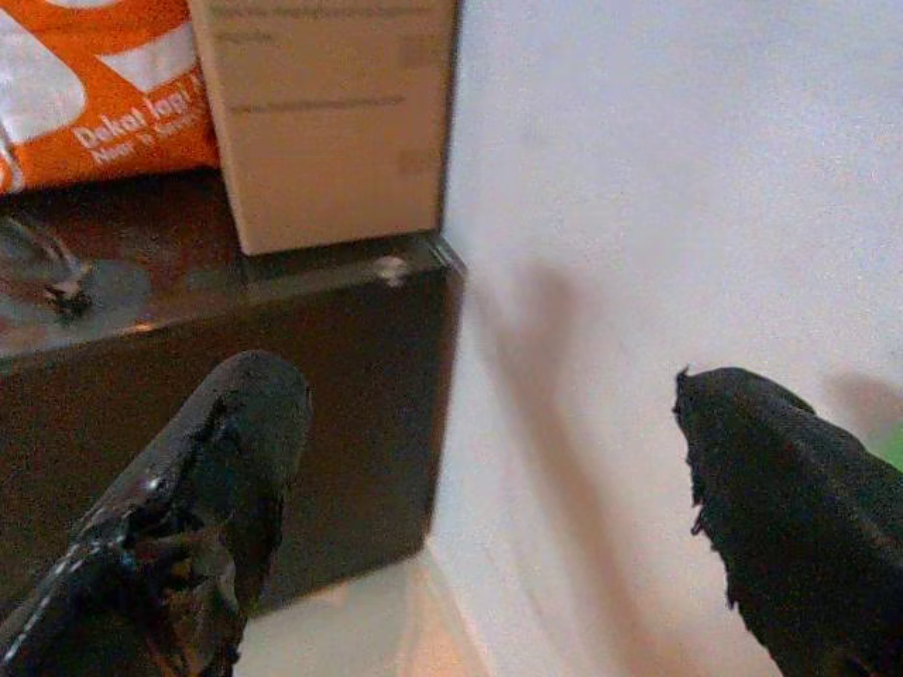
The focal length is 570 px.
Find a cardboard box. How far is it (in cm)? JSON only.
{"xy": [328, 90], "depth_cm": 39.9}
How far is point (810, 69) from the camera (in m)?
0.20
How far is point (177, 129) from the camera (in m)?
0.50
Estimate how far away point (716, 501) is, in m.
0.09
